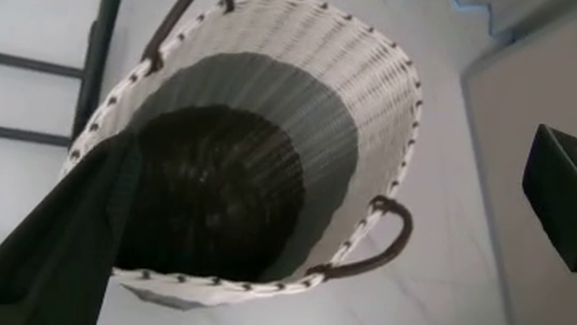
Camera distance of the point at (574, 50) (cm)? 116.6
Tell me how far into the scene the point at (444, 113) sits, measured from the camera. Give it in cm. 134.9
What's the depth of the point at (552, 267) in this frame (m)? 1.131
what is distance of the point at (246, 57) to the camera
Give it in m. 0.772
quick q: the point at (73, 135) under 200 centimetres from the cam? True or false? True
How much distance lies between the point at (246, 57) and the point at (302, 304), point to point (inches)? 19.6
